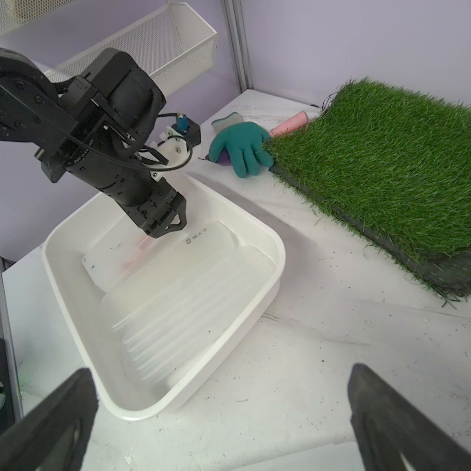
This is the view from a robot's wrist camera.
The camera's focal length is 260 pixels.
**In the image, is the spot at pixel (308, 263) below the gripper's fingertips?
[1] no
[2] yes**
[1]

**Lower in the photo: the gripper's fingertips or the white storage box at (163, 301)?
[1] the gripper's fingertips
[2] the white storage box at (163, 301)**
[1]

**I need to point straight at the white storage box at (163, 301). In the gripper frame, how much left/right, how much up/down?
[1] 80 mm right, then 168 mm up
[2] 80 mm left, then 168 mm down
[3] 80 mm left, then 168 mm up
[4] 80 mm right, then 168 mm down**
[2]

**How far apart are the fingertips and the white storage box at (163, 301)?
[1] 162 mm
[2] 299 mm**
[2]

